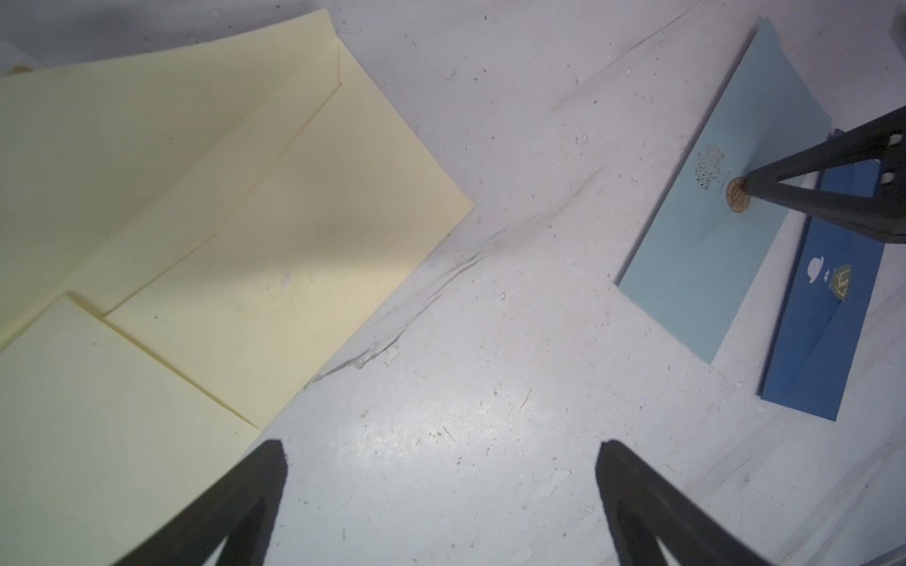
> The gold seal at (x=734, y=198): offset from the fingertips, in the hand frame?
8.8 in right, then 1.1 in up, then 7.2 in forward
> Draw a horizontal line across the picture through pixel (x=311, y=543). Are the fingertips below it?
No
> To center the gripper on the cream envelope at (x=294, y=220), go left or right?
Left
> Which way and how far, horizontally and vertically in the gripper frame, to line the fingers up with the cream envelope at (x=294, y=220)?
3.2 in left, then 1.5 in up
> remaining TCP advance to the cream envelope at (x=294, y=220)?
4.0 in
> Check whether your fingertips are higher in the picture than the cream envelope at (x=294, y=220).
No
